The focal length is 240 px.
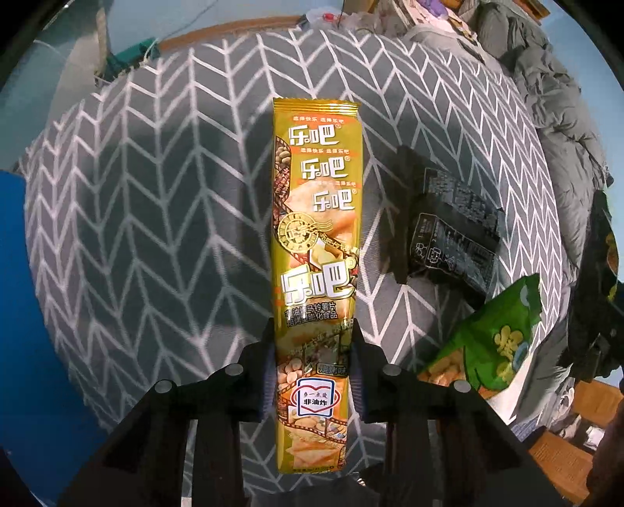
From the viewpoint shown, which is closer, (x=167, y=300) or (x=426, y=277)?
(x=167, y=300)

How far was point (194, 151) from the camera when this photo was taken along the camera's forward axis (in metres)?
0.116

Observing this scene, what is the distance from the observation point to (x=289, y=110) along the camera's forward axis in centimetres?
8.2

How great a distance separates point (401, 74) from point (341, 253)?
170 millimetres

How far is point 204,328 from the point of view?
0.121 m

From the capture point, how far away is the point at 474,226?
4.86 inches

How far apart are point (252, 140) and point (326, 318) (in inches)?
4.12

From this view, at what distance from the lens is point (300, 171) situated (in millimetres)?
84

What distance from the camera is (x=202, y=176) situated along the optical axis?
11.8 cm

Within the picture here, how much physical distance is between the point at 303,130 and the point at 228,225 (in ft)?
0.212

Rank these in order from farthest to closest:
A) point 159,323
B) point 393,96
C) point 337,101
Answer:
point 393,96, point 159,323, point 337,101

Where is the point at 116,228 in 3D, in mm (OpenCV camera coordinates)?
(-117, -21, 108)

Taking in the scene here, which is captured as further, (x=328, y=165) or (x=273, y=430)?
(x=273, y=430)

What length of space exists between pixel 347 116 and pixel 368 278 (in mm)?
89

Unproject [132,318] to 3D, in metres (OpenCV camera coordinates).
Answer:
(-0.106, 0.033, 0.112)

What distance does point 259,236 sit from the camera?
0.125m

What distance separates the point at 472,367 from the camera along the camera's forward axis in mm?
113

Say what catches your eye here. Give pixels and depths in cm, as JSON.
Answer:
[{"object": "green snack bag", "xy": [495, 343], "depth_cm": 10.7}, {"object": "grey herringbone cloth", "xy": [155, 203], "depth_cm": 11.3}, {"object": "long gold chip pack", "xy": [316, 218], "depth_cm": 8.5}]
